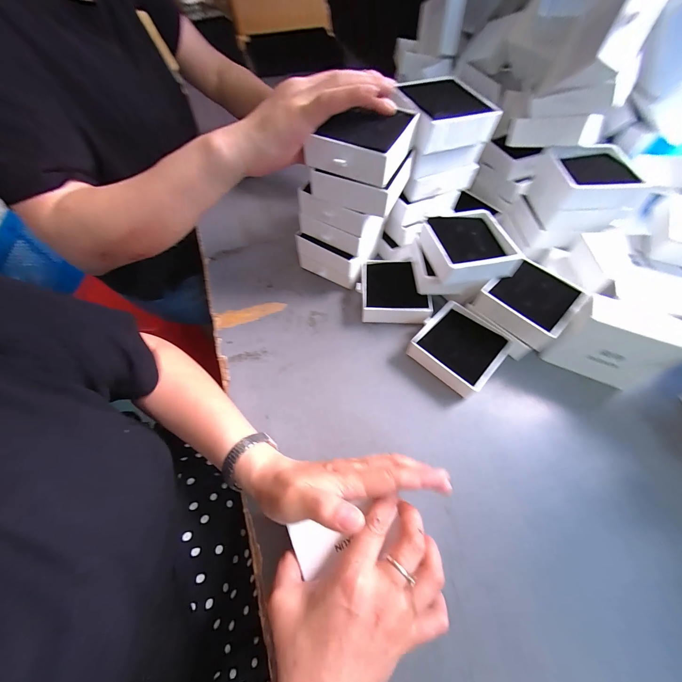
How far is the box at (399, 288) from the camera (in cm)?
39.5
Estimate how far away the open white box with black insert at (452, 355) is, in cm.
35.2
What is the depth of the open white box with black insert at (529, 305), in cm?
34.3
